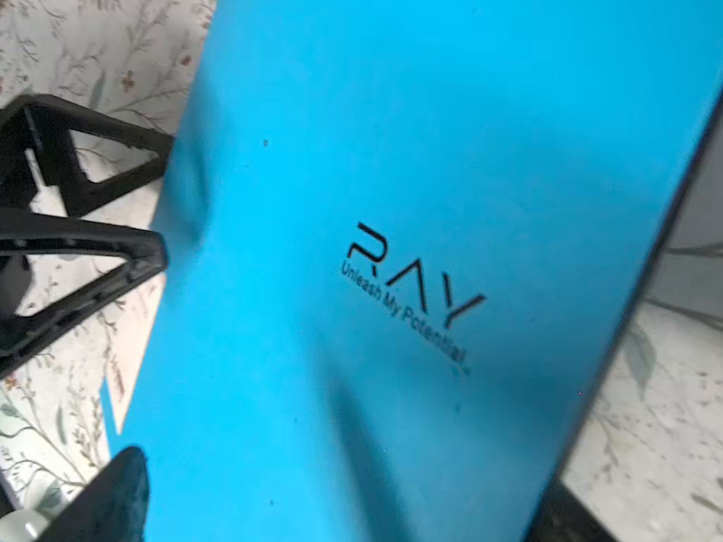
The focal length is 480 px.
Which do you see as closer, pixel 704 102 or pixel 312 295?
pixel 704 102

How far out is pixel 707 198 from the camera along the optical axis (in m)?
0.15

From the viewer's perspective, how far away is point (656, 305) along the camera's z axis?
6.39 inches

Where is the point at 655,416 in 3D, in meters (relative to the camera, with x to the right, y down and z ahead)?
(0.091, 0.041, 0.164)

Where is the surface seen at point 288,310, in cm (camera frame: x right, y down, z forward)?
(-2.3, 1.1, 14.8)

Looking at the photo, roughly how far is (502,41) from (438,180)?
0.03m

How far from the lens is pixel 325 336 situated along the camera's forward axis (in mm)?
132

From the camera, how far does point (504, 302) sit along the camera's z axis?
3.69 inches

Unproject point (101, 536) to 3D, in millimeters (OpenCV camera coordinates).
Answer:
(-42, 39, 79)

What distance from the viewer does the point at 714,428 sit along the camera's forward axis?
0.16 m

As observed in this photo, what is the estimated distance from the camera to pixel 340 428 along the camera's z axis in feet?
0.41

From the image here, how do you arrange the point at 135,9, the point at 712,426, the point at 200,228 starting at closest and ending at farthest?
the point at 712,426 → the point at 200,228 → the point at 135,9

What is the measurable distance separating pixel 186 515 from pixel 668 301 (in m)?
0.18

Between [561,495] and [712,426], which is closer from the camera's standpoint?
[561,495]

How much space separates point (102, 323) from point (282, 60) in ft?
0.74

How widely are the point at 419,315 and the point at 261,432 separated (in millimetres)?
70

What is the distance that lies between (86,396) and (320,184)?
0.864ft

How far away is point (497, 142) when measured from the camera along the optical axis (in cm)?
9.8

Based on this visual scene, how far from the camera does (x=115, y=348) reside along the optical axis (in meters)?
0.30

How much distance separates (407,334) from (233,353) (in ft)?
0.27

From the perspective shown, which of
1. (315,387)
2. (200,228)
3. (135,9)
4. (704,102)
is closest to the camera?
(704,102)

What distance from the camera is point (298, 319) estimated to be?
0.14 metres

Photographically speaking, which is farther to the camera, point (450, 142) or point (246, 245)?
point (246, 245)
